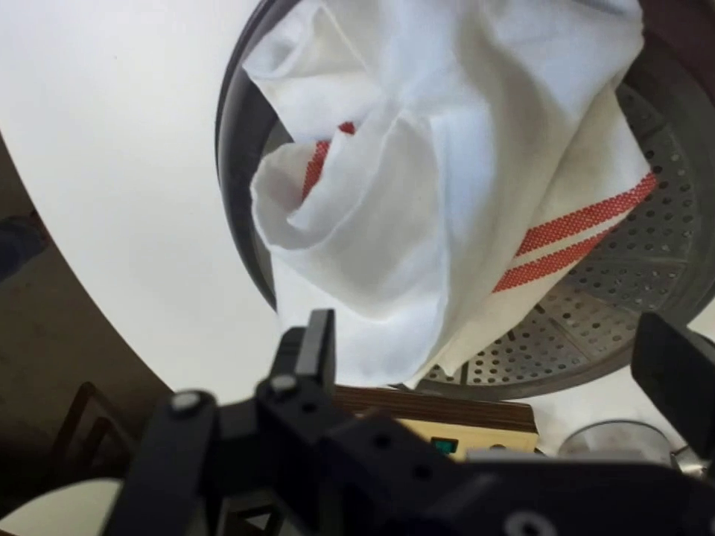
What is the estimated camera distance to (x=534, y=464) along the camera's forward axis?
95mm

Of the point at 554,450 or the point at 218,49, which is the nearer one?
the point at 218,49

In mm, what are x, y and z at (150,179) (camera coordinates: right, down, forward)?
(-132, -57, 355)

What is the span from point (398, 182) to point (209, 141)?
0.544 ft

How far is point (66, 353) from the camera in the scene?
1551mm

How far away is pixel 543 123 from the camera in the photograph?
0.192m

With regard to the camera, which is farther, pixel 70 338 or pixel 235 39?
pixel 70 338

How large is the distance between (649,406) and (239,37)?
1.302 ft

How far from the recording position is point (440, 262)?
0.199m

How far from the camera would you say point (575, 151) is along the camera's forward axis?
0.680 feet

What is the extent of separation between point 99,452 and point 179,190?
4.658 ft

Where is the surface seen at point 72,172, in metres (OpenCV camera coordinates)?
(-0.183, -0.062, 0.359)

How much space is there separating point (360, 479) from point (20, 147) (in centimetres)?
35.9

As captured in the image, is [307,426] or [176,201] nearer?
[307,426]

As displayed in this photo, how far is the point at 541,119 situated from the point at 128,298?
0.335 metres

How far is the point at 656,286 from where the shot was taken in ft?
0.859

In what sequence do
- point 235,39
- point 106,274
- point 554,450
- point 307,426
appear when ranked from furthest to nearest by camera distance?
point 554,450, point 106,274, point 235,39, point 307,426

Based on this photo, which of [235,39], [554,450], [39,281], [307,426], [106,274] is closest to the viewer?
[307,426]

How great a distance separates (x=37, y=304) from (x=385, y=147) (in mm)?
1520

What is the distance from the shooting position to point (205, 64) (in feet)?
1.010

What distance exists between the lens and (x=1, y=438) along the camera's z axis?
1803mm

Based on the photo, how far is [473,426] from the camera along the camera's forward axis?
0.431 metres

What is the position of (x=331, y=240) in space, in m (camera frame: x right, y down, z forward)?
(-0.010, -0.011, 0.216)
